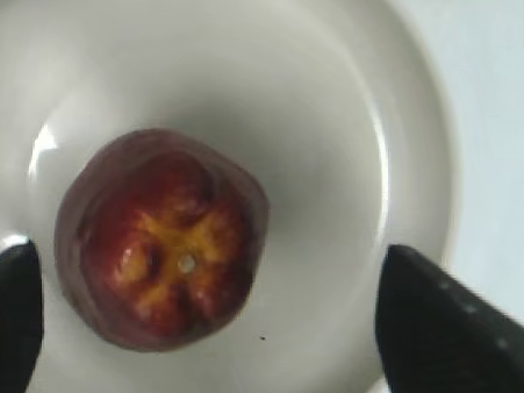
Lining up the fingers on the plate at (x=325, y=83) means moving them 5.7 centimeters right and 0.1 centimeters up.
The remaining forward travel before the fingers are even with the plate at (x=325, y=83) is 16.4 centimeters.
